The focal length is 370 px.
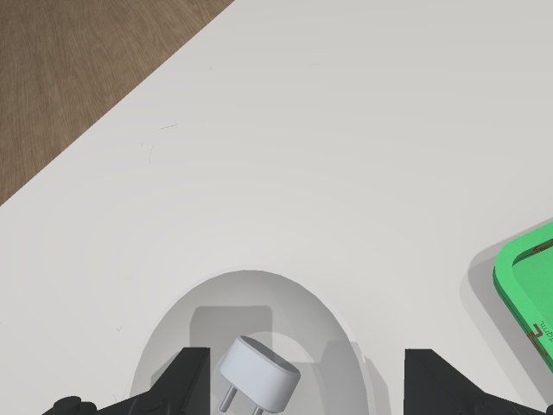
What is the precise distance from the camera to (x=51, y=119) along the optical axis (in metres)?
1.843

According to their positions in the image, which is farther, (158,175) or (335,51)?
(158,175)

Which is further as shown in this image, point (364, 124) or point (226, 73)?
point (226, 73)

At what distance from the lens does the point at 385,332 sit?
0.198 metres

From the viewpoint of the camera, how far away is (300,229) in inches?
9.65

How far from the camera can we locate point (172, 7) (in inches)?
68.96

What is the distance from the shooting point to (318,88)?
0.940ft

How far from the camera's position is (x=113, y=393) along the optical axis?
10.20 inches

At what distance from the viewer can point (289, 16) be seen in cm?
33.6

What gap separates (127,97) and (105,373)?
27.9cm

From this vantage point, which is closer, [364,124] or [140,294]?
[364,124]

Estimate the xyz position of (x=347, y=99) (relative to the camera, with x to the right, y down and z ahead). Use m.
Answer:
(0.052, -0.079, 0.270)

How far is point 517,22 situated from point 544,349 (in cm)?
19.9

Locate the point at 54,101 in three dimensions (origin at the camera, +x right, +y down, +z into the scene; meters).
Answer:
(-1.147, -0.548, 1.904)

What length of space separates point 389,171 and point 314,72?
0.113 m

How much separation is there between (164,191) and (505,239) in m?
0.252

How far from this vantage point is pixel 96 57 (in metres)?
1.894
